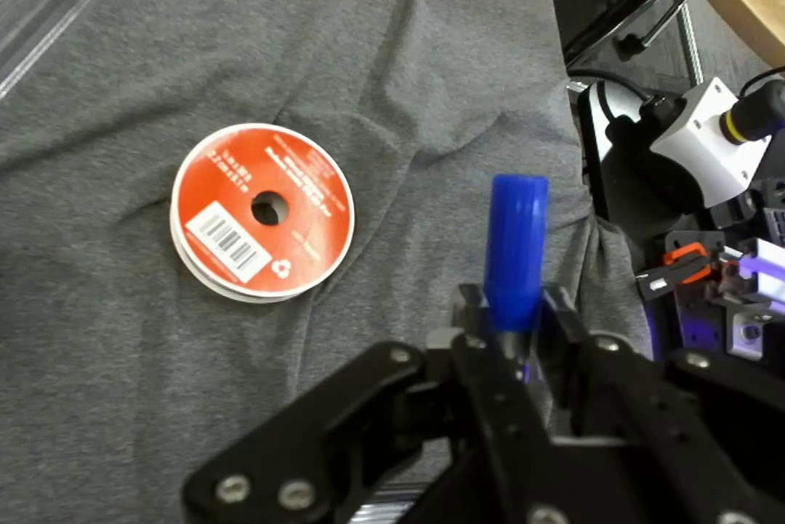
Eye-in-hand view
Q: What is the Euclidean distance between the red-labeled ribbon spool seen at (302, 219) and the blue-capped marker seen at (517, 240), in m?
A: 0.175
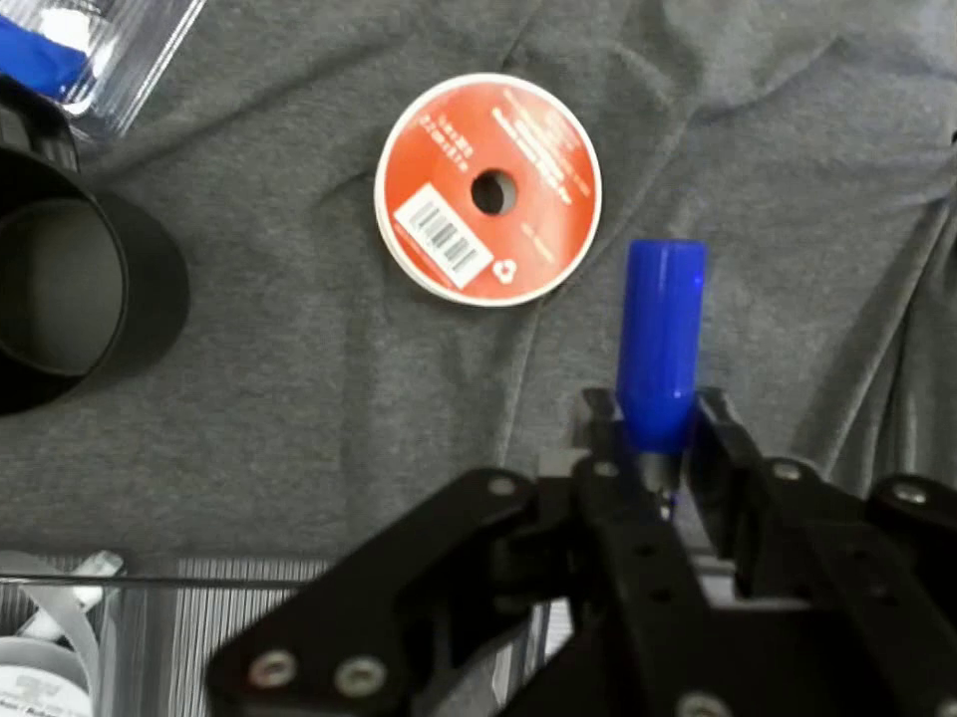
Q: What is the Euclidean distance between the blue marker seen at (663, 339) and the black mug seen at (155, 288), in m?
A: 0.195
